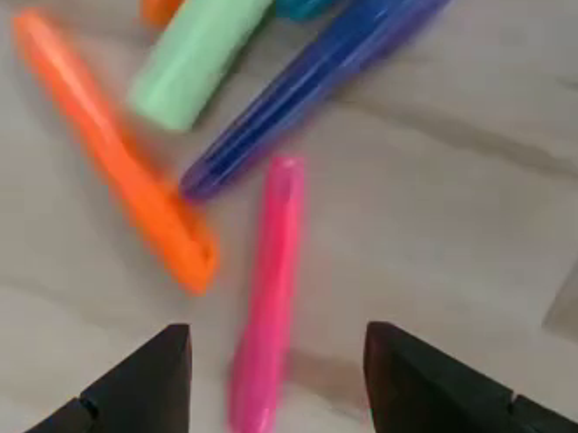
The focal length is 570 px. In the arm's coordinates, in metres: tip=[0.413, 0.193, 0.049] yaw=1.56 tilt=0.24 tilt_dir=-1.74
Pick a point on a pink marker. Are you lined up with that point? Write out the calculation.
Pink marker: at (261, 355)
Where the gripper would land: (310, 259)
Offset right in the picture ≈ -0.013 m
Offset up in the picture ≈ -0.026 m
Picture right, in the arm's axes = (cos(yaw), sin(yaw)) = (cos(1.56), sin(1.56)) = (0.011, 1.000)
Picture up, in the arm's axes = (-sin(yaw), cos(yaw)) = (-1.000, 0.011)
Move = offset right * picture right + offset up * picture up = -0.013 * (0.011, 1.000) + (-0.026) * (-1.000, 0.011) = (0.026, -0.013) m
New position = tip + move = (0.413, 0.193) + (0.026, -0.013) = (0.439, 0.180) m
Distance to move = sqrt(0.026^2 + (-0.013)^2) = 0.029 m
Lined up (within 0.02 m)? 0.029 >= 0.02, so no
